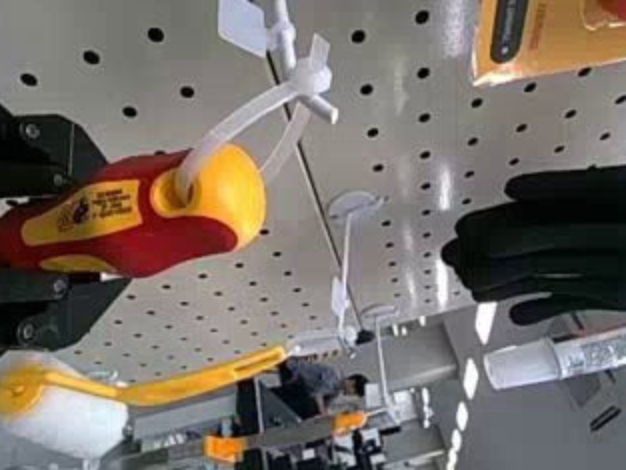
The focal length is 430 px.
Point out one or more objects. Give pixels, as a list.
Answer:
- white rod-like hook [319,109]
- ribbed white plastic tie [239,115]

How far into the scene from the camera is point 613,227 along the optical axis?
212 mm

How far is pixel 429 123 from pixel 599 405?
284.7 centimetres

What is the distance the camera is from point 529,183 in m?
0.22

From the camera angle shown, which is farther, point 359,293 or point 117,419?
point 359,293

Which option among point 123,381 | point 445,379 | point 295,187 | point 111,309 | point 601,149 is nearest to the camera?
point 295,187

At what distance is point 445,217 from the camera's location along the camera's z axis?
0.32 metres

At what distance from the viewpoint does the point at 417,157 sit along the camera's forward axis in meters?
0.27

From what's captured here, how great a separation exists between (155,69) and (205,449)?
1.064ft

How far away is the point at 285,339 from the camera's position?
1.429 feet

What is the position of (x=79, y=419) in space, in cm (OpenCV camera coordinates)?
(-13.0, 10.2, 23.6)

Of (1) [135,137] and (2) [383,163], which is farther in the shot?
(2) [383,163]

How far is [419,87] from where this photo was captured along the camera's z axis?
0.22 m

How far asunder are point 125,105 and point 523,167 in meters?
0.24

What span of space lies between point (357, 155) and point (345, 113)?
3.2 centimetres

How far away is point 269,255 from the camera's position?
1.039 feet

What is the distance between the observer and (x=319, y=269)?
1.131 feet

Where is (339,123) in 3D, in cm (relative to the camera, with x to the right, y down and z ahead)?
(1.4, -6.0, 23.2)
